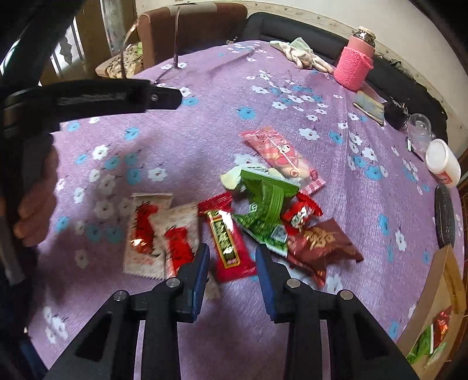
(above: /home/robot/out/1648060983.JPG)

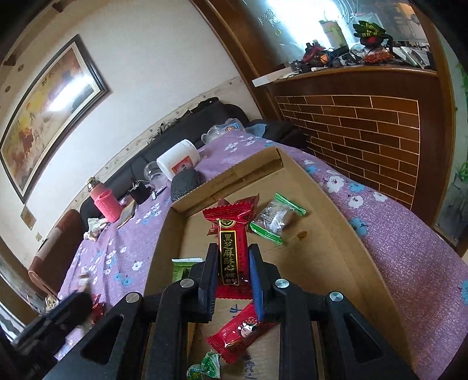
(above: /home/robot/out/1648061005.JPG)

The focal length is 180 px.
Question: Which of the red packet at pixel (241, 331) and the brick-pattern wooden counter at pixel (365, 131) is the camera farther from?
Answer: the brick-pattern wooden counter

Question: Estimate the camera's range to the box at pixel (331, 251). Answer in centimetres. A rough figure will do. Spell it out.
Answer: fourteen centimetres

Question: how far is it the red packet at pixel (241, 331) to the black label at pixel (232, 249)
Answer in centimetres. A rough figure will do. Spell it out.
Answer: seven centimetres

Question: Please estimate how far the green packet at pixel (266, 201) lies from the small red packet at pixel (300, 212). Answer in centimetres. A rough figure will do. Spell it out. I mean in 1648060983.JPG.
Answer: four centimetres

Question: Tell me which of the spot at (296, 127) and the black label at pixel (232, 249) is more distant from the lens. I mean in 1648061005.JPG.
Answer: the spot at (296, 127)

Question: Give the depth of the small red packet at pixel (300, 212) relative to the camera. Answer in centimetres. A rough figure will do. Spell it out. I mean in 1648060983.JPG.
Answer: fourteen centimetres

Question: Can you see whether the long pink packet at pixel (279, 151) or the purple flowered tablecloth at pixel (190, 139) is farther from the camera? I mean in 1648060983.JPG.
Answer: the purple flowered tablecloth

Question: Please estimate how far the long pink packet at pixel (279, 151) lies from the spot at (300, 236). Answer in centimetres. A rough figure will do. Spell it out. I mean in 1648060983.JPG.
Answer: eight centimetres

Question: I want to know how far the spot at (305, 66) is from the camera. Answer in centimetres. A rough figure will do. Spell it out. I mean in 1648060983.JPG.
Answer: thirty-three centimetres

